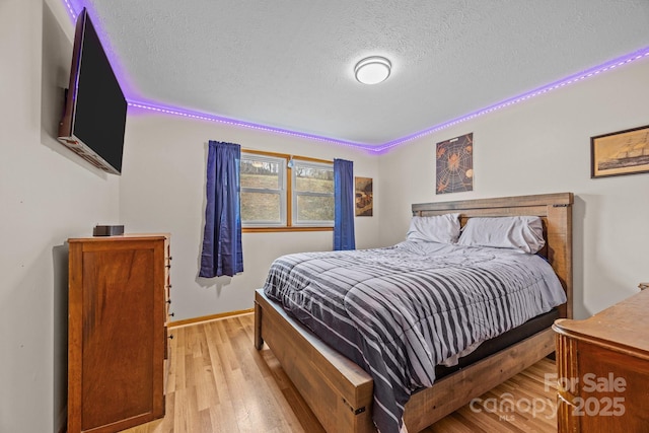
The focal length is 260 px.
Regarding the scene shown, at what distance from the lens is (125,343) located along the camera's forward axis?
1.43m

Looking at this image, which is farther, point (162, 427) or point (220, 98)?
point (220, 98)

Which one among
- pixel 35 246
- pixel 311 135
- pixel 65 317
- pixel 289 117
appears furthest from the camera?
pixel 311 135

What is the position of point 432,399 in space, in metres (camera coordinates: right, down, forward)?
(0.55, 0.93, 1.31)

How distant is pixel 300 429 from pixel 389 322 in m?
0.84

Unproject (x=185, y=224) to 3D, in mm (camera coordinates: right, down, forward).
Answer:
(-1596, 93, 2957)

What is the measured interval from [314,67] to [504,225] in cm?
226

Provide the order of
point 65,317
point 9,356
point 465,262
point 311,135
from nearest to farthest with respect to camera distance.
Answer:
point 9,356 → point 65,317 → point 465,262 → point 311,135

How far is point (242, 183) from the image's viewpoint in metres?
3.36

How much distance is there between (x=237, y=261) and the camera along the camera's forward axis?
10.3ft

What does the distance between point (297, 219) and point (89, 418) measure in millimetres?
2732

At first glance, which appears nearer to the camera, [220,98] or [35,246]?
[35,246]

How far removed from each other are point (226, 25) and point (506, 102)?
2.77 m

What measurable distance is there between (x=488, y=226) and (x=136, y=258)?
295 centimetres

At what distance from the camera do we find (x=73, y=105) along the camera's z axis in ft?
3.96

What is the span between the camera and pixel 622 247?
2.03 metres

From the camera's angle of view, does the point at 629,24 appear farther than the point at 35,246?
Yes

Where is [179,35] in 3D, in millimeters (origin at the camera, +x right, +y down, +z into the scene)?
(-978, -1221, 1748)

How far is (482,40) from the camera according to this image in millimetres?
1780

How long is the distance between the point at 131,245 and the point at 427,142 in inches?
140

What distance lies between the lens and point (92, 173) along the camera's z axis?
6.15ft

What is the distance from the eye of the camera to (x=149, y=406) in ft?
4.85

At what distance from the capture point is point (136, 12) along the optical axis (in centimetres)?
156
